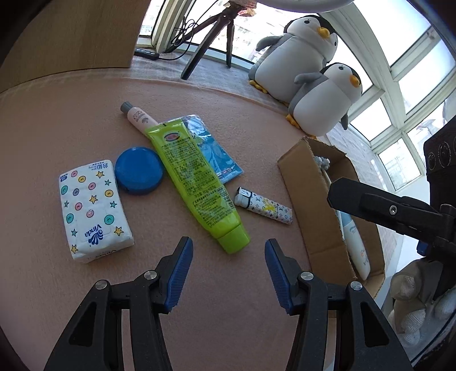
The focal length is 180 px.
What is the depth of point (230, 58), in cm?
35.1
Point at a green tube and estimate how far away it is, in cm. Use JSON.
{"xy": [195, 179], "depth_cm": 16.5}
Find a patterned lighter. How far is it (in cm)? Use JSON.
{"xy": [246, 199], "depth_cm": 19.5}
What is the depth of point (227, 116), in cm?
26.7
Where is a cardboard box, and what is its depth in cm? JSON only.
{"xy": [304, 182], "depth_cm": 21.8}
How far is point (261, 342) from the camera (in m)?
0.134
